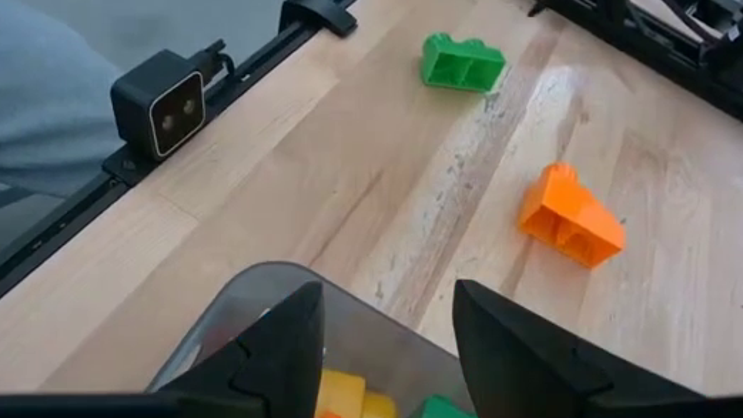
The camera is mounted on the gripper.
1. Is the green brick seen at (462, 66)'s width under 3.1 inches?
Yes.
2. the depth at the green brick seen at (462, 66)? No need to be exact. Spell it out.
Fifteen inches.
3. Could you tell me how long the green brick seen at (462, 66) is in the real world? No need to be exact. Spell it out.
Three inches.
